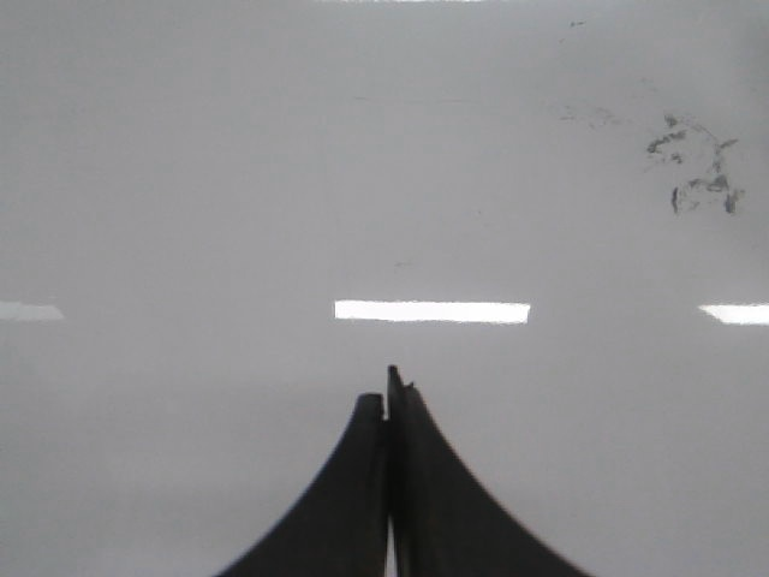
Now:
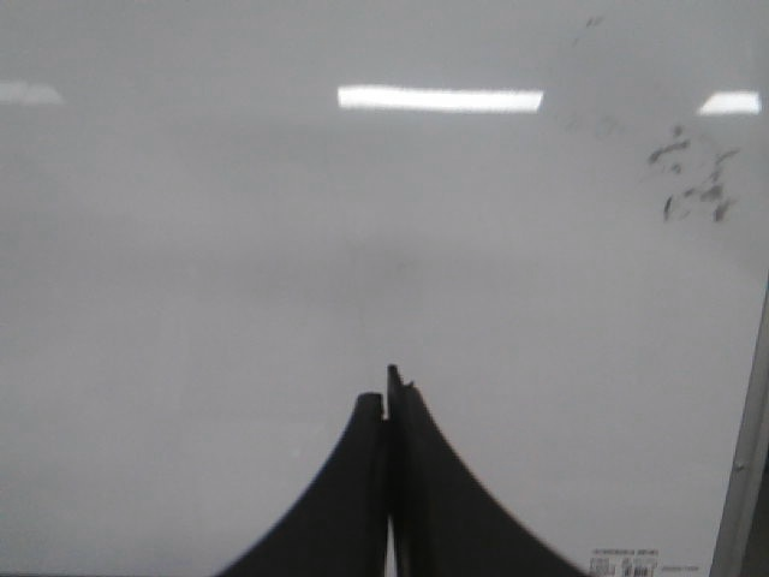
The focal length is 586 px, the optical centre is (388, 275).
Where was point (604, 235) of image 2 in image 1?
[613, 226]
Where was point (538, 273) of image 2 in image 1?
[547, 268]
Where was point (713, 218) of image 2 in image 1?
[725, 209]
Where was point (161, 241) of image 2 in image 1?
[146, 232]
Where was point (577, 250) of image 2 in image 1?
[586, 242]
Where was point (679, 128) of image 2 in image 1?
[672, 117]
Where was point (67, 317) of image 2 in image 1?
[29, 320]
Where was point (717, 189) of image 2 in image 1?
[723, 179]
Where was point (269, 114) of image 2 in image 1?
[270, 108]
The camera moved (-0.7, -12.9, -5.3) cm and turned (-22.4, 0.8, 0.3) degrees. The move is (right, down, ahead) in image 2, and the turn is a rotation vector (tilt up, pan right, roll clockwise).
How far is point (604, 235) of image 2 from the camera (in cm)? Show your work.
In image 1: (613, 226)
Lens distortion: small
Without the rotation = (613, 226) rotated by (22.4, -0.8, -0.3) degrees = (629, -26)
Disparity in y = -26 - 235 = -261 px
Pixels from centre = -26 - 275 = -301 px
Depth = (focal length * move down - pixels from centre * move ahead) / disparity = (586 * (-12.9) - (-301) * (-5.3)) / (-261) = (-7559.4 - 1595.3) / (-261) = -9154.7 / (-261) = 35.1 cm
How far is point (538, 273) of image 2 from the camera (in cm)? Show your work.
In image 1: (547, 268)
Lens distortion: small
Without the rotation = (547, 268) rotated by (22.4, -0.8, -0.3) degrees = (551, 25)
Disparity in y = 25 - 273 = -248 px
Pixels from centre = 25 - 275 = -250 px
Depth = (focal length * move down - pixels from centre * move ahead) / disparity = (586 * (-12.9) - (-250) * (-5.3)) / (-248) = (-7559.4 - 1325) / (-248) = -8884.4 / (-248) = 35.8 cm
